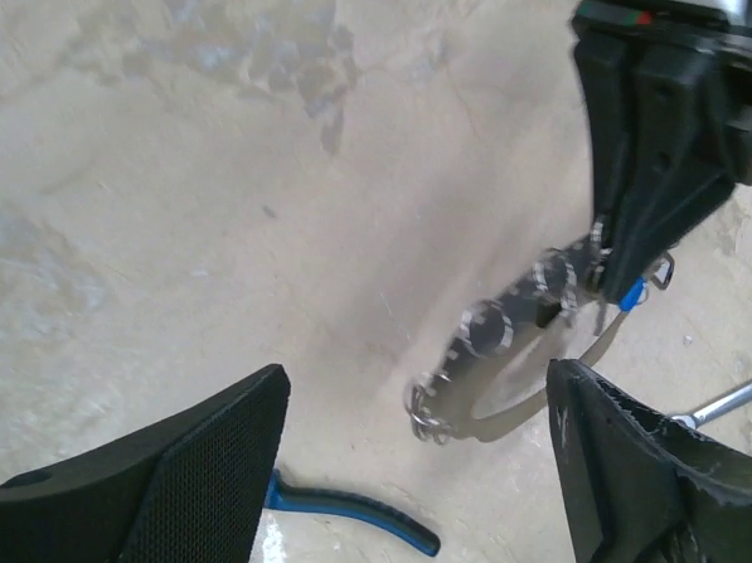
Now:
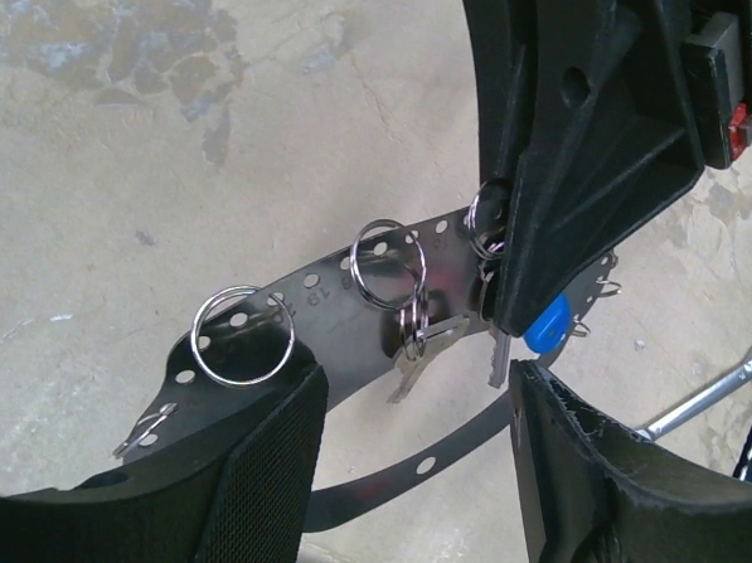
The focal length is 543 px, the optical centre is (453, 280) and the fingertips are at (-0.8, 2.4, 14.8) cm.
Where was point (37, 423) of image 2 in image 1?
[176, 359]
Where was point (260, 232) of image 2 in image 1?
[363, 213]
